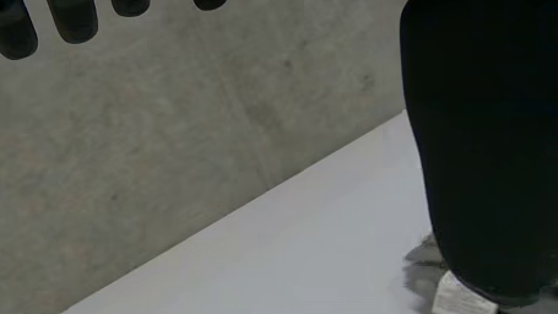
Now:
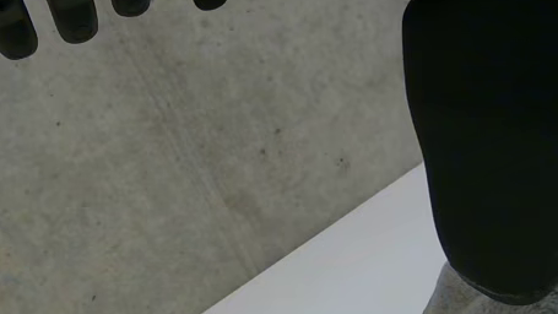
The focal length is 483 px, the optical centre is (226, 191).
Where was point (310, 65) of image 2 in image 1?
out of view
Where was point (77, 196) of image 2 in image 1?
[101, 97]
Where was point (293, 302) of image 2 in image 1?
[310, 209]
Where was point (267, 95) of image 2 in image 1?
[296, 4]
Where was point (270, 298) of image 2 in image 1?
[287, 206]
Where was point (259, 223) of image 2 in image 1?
[279, 136]
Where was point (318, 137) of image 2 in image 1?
[344, 53]
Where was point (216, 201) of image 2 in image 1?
[238, 111]
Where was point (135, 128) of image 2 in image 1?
[160, 30]
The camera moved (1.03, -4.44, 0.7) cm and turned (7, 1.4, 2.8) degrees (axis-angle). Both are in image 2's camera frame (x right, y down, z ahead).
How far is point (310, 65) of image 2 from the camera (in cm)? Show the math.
In image 1: out of view, so can't triangulate
Estimated depth: about 73.9 cm
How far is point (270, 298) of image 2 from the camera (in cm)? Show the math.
In image 1: (287, 206)
Lens distortion: small
Without the rotation = (287, 206) rotated by (-7, -1.4, -2.8) degrees = (278, 263)
Parallax in y = 263 - 298 = -35 px
Pixels from centre = 263 - 191 = 72 px
Depth = (focal length * move down - pixels from centre * move ahead) / parallax = (483 * (-4.44) - 72 * 0.7) / (-35) = (-2144.52 - 50.4) / (-35) = -2194.92 / (-35) = 62.7 cm
